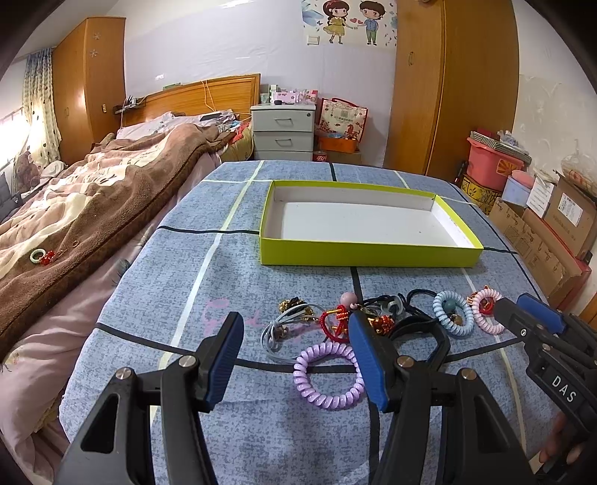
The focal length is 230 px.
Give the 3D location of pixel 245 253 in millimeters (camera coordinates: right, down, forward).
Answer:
(-54, -4, 248)

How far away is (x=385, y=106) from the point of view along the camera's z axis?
1.431m

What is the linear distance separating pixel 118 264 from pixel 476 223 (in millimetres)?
733

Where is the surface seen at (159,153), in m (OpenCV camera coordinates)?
(-0.617, -0.471, 0.840)

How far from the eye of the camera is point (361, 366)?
0.089 metres

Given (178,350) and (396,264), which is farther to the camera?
(396,264)

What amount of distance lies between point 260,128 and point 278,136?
0.409ft

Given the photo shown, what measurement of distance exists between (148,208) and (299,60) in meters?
1.620

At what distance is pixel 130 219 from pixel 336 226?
485mm

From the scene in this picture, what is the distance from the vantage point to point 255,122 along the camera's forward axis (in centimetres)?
122.0

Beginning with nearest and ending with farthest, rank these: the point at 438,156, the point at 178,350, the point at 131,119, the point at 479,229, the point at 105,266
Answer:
the point at 178,350, the point at 479,229, the point at 105,266, the point at 438,156, the point at 131,119

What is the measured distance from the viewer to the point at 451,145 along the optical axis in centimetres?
87.0

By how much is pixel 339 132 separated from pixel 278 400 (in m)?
1.729

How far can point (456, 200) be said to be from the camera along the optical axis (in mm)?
391

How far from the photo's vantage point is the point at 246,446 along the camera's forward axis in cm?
10.6

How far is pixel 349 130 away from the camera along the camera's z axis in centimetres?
147.5

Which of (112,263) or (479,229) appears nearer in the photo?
(479,229)

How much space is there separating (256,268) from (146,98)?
2276mm

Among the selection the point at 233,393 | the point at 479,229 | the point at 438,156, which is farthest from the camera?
the point at 438,156

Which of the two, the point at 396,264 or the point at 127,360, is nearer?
the point at 127,360

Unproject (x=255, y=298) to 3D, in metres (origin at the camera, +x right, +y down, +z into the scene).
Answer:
(-0.036, 0.038, 0.205)

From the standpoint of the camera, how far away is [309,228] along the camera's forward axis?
28.6 cm

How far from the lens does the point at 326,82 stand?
137.4 cm
